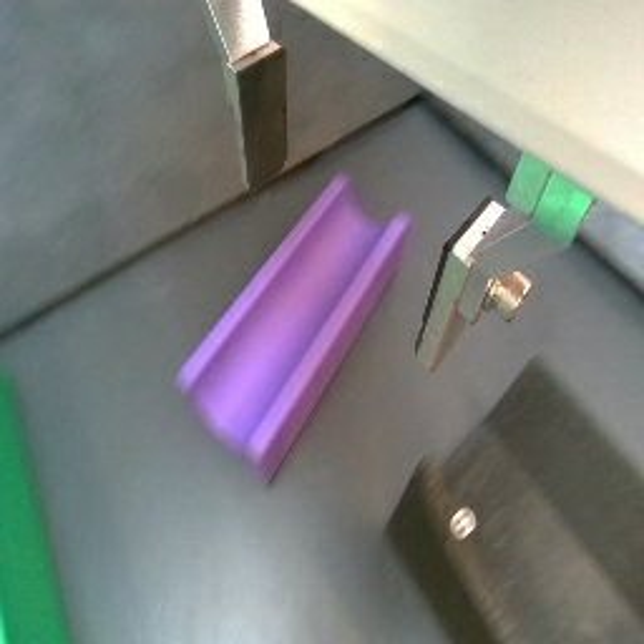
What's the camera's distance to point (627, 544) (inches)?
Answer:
7 in.
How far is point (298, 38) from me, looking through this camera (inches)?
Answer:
12 in.
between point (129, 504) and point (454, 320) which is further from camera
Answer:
Point (129, 504).
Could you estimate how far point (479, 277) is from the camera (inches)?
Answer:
4 in.
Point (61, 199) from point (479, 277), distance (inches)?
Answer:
10 in.
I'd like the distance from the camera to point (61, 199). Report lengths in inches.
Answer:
10 in.
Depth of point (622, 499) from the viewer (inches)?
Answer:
7 in.
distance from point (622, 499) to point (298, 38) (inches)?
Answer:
12 in.
